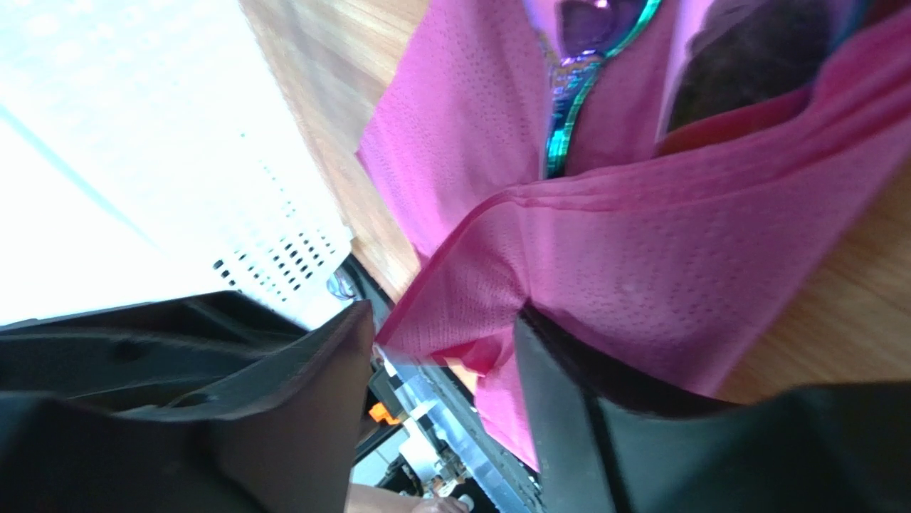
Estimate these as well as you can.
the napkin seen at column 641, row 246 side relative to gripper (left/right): right
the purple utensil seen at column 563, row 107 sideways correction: 21 millimetres right
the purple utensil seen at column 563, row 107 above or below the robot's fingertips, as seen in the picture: above
